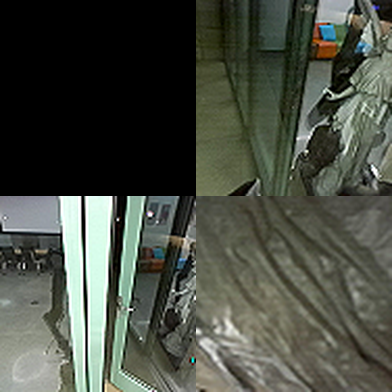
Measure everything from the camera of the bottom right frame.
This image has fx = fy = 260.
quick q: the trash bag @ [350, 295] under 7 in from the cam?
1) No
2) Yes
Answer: 2)
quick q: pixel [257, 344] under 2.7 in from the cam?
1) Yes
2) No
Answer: 2)
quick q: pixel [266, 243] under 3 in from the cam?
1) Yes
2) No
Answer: 2)
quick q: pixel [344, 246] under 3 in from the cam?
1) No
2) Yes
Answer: 1)
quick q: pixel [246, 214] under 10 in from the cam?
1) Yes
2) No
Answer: 1)
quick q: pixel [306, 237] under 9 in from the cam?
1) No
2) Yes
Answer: 2)
